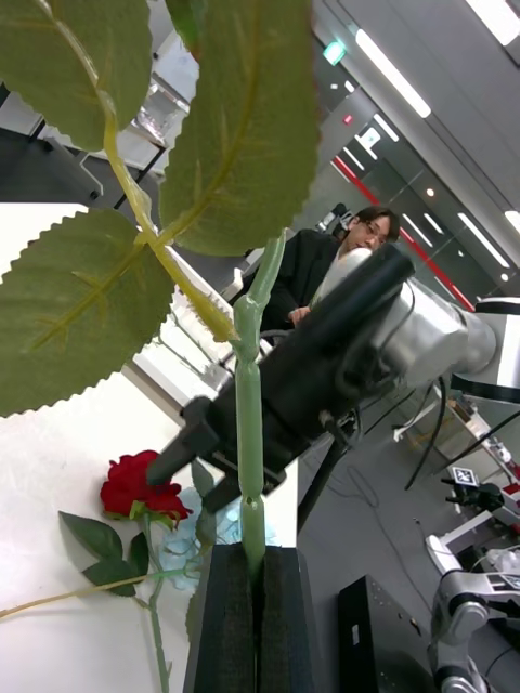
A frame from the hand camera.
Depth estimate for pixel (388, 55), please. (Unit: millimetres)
4181 millimetres.
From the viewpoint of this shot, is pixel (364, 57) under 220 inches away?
Yes.
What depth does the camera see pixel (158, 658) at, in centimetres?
I'd estimate 37.4 centimetres.
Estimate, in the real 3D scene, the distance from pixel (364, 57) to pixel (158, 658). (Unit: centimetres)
The distance is about 537.0 centimetres.
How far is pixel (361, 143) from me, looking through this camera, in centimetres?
Looks like 455.3 centimetres.
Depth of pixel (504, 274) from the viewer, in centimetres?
It's about 439.1 centimetres away.
